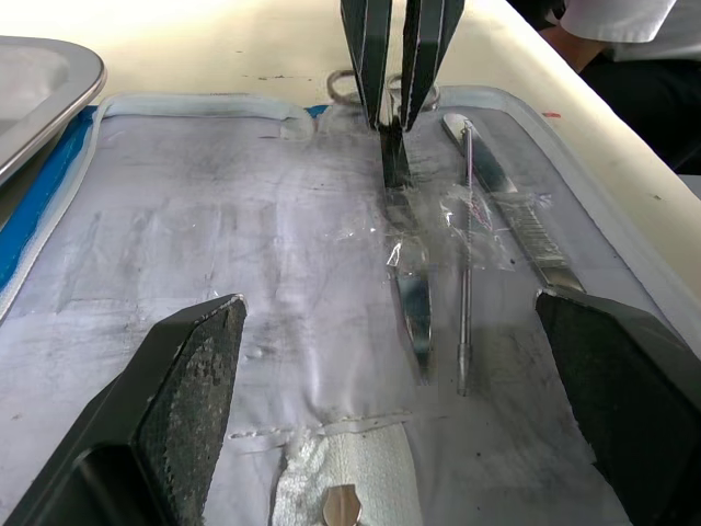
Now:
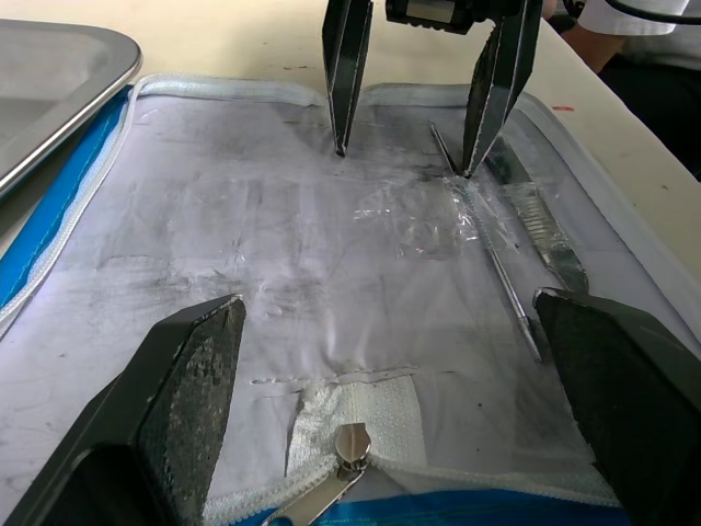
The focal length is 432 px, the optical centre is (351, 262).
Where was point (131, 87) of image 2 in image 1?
[96, 108]
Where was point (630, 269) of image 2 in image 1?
[631, 287]
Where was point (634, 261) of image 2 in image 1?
[635, 278]
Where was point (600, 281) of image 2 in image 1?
hidden
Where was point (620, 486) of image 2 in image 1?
on the gripper
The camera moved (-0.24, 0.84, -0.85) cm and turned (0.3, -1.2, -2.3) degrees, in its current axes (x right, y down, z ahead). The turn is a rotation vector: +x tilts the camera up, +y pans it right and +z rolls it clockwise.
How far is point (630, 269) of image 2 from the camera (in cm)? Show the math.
In image 1: (631, 287)
Lens distortion: small
With the camera's turn undone = (631, 287) rotated by (-0.3, 1.2, 2.3) degrees = (643, 301)
Parallax in y = 301 - 269 = 32 px
Pixels from centre = 301 - 262 = 39 px
Depth = (focal length * move down - pixels from centre * move ahead) / parallax = (432 * 0.84 - 39 * (-0.85)) / 32 = (362.88 - (-33.15)) / 32 = 396.03 / 32 = 12.4 cm
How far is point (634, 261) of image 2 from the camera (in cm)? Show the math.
In image 1: (635, 278)
Lens distortion: small
With the camera's turn undone = (635, 278) rotated by (-0.3, 1.2, 2.3) degrees = (647, 292)
Parallax in y = 292 - 261 = 31 px
Pixels from centre = 292 - 262 = 30 px
Depth = (focal length * move down - pixels from centre * move ahead) / parallax = (432 * 0.84 - 30 * (-0.85)) / 31 = (362.88 - (-25.5)) / 31 = 388.38 / 31 = 12.5 cm
